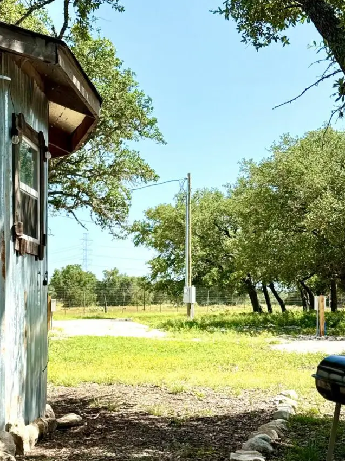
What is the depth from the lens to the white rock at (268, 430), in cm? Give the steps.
Opposite edges: (252, 432), (284, 422)
True span across the line of sight: about 28.2 cm
Apparent span = sqrt((284 - 252)^2 + (432 - 422)^2) = 34 px
Focal length: about 670 px
Depth = focal length * true span / apparent span = 670 * 28.2 / 34 = 555.7 cm
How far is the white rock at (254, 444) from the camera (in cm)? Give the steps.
Opposite edges: (242, 443), (273, 450)
True span across the line of sight: about 23.8 cm
Apparent span = sqrt((273 - 242)^2 + (450 - 443)^2) = 32 px
Depth = focal length * true span / apparent span = 670 * 23.8 / 32 = 498.3 cm
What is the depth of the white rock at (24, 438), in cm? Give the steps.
Opposite edges: (6, 430), (39, 430)
True span across the line of sight: about 26.8 cm
Apparent span = 39 - 6 = 33 px
Depth = focal length * true span / apparent span = 670 * 26.8 / 33 = 544.1 cm
